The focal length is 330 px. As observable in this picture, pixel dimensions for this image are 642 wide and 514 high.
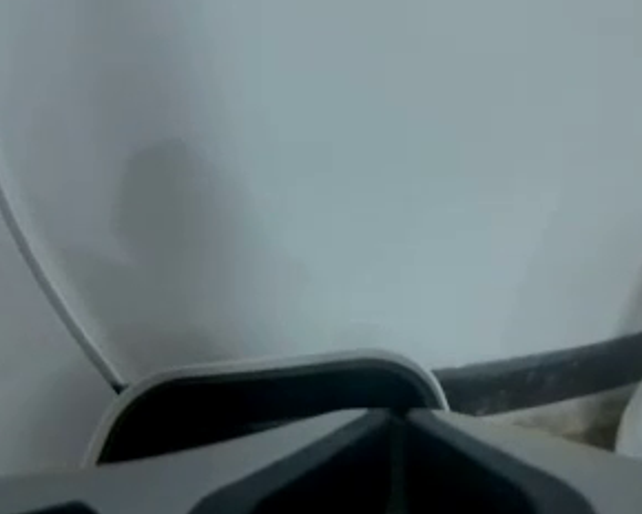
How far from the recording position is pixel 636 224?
0.694 feet

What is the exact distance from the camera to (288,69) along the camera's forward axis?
19.3 cm

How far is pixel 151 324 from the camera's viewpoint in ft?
1.084

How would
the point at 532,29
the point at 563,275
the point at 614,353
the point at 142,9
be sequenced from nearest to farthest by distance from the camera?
the point at 532,29 → the point at 142,9 → the point at 563,275 → the point at 614,353

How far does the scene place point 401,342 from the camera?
310mm

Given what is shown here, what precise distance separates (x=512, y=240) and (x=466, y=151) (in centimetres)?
8.8

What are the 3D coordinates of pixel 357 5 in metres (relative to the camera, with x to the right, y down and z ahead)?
(0.016, -0.147, 0.167)

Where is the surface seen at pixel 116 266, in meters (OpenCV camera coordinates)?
(-0.189, 0.010, 0.294)

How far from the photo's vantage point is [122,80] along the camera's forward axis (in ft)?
0.675

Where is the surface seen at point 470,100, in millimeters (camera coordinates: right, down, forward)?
(93, -102, 187)

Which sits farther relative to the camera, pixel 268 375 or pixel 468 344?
pixel 468 344

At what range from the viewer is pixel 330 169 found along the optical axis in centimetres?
22.5

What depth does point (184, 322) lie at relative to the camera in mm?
323

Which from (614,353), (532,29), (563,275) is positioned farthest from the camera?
(614,353)

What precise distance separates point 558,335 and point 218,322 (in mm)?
348

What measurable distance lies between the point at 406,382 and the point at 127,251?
10.04 inches

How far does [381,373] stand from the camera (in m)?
0.243

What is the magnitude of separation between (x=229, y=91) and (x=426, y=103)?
5.02 inches

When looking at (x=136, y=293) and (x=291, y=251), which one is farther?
(x=136, y=293)

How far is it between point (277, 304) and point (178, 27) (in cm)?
22.4

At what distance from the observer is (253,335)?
0.322 metres

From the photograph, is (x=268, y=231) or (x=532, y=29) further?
(x=268, y=231)

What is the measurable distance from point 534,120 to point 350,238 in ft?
0.520
